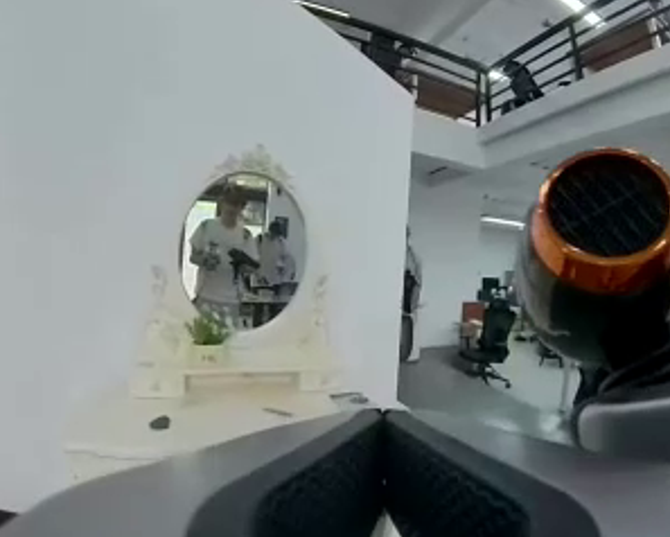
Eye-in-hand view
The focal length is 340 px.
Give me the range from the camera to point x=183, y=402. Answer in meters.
I'd say 1.016 m.

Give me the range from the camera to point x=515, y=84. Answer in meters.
I'd say 3.010 m.

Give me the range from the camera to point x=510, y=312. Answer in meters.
I'd say 3.939 m.

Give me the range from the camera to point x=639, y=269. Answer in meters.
I'd say 0.085 m.

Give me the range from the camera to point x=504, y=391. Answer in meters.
I'd say 3.351 m.

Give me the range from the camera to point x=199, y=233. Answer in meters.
I'd say 1.150 m.

